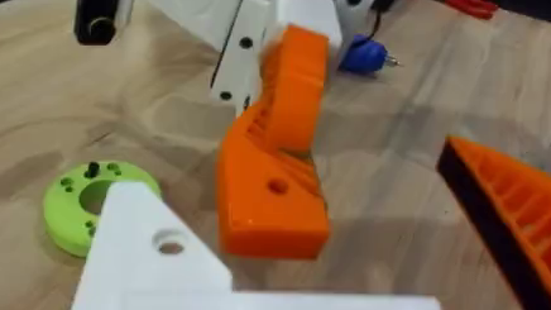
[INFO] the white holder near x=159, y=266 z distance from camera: 12.7 centimeters
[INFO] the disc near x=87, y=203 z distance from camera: 35.5 centimeters
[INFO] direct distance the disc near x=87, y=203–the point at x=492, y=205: 29.9 centimeters
